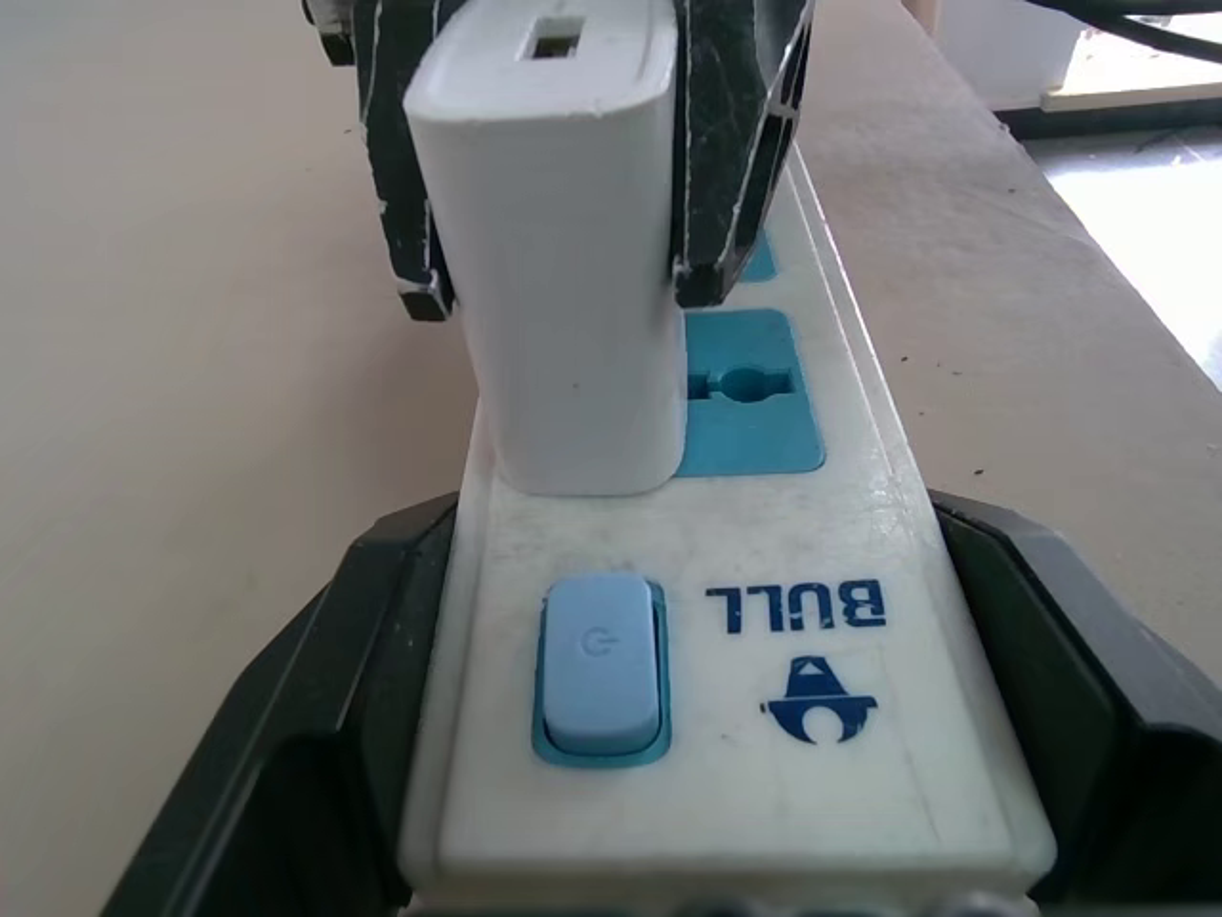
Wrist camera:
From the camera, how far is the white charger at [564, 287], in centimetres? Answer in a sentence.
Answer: From the viewpoint of this photo, the white charger at [564, 287] is 6.9 cm away.
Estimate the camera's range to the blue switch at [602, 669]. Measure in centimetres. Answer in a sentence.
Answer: The blue switch at [602, 669] has a depth from the camera of 7.4 cm.
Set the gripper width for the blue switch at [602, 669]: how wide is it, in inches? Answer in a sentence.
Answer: The breadth of the blue switch at [602, 669] is about 0.5 in.
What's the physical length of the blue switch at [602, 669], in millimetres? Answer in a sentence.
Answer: The real-world length of the blue switch at [602, 669] comes to approximately 19 mm.
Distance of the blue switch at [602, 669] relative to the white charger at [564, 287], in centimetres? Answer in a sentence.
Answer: The white charger at [564, 287] and the blue switch at [602, 669] sit about 3.7 cm from each other.
